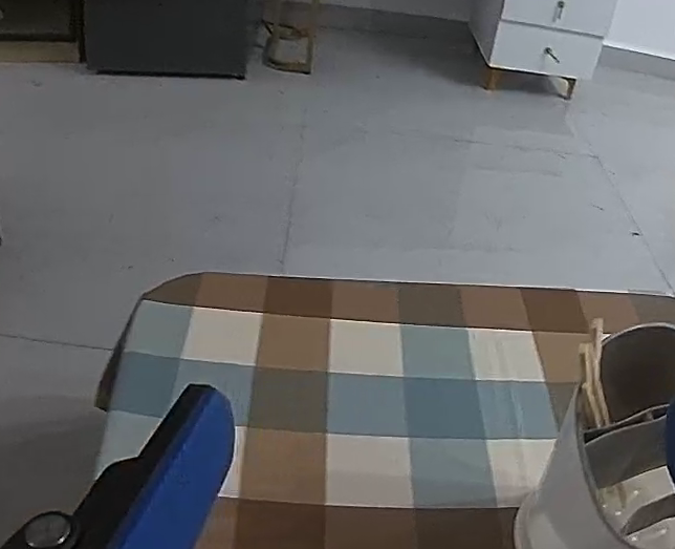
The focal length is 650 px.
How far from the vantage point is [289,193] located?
1331mm

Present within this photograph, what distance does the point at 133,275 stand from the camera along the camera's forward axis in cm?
109.3

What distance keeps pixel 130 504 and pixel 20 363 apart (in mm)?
961

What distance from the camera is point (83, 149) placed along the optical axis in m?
1.379

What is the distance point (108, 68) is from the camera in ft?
5.460

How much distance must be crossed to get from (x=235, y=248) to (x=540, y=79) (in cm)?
127.9

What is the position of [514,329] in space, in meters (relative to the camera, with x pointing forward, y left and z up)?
(0.579, -0.161, -0.051)

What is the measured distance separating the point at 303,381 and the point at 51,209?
0.907 metres

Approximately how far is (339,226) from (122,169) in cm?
49.4

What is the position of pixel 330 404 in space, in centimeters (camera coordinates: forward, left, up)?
(50.1, 0.7, -10.1)

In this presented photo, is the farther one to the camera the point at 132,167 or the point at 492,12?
the point at 492,12

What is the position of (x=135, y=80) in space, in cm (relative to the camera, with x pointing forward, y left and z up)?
(166.9, 57.0, 51.8)

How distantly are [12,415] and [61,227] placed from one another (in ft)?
1.455

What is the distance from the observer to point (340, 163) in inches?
56.72

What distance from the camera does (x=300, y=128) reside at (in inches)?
60.75

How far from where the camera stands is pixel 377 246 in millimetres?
1221

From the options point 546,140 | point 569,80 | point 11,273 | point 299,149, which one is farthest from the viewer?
point 569,80

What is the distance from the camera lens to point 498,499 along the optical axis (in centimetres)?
44.2

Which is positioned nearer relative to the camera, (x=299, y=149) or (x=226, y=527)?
(x=226, y=527)

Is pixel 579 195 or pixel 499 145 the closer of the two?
pixel 579 195

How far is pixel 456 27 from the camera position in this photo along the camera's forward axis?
6.915ft

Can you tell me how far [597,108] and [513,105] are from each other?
31.3cm

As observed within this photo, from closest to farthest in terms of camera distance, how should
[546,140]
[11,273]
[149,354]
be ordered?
[149,354], [11,273], [546,140]
